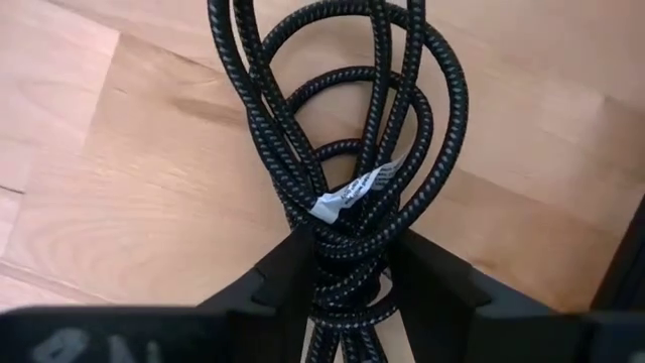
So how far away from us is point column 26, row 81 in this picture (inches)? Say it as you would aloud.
four inches
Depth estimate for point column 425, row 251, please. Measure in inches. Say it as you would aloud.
three inches
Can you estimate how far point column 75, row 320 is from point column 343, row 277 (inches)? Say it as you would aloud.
three inches
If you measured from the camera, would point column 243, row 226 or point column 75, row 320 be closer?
point column 75, row 320
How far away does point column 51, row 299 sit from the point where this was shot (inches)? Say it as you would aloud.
four inches
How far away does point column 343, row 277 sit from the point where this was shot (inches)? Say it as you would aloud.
four inches
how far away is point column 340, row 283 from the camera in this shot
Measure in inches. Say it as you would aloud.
four inches
